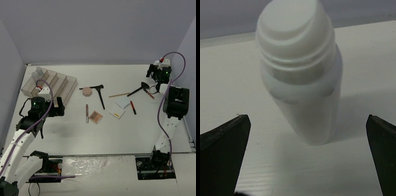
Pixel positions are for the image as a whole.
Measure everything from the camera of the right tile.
<question>my fingertips and the white roll-on bottle located at [303, 81], less than 0.1 metres apart? (Y/N)</question>
<answer>Y</answer>
